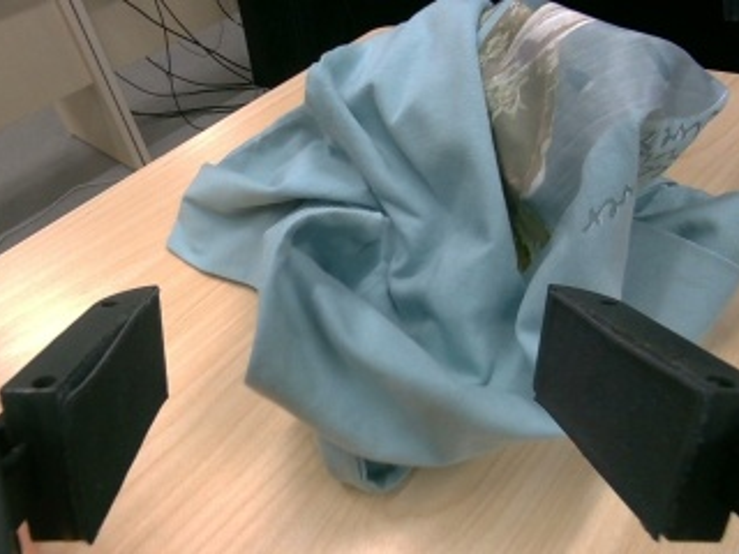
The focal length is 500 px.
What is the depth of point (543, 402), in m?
0.095
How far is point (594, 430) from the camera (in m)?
0.081
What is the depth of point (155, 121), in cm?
193.4
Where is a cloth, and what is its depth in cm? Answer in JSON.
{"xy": [458, 185], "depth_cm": 21.3}
